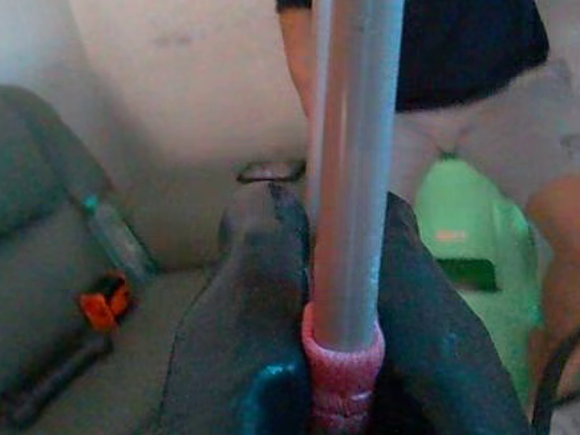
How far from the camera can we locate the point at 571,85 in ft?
3.06

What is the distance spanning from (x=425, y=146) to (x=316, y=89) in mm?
985

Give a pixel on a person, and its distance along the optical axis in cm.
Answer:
(474, 37), 88.8 cm

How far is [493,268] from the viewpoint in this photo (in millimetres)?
1078

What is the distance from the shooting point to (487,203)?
1.03 meters

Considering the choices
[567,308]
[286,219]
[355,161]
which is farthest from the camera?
[567,308]

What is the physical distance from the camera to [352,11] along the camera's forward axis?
55 millimetres

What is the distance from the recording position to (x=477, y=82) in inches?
36.26

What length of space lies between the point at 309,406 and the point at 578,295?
89.1 cm

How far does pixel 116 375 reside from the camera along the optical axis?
0.90m

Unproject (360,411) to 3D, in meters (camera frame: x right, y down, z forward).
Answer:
(0.008, 0.023, 0.064)

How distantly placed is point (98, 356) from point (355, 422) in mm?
970

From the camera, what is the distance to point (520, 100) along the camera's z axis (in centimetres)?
91.2

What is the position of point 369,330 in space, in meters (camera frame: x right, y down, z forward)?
(0.009, 0.013, 0.061)

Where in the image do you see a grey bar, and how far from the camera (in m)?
[359, 104], 0.056 m

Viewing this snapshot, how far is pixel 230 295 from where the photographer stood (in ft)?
0.22

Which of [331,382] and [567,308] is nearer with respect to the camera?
[331,382]

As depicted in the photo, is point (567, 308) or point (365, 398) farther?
point (567, 308)
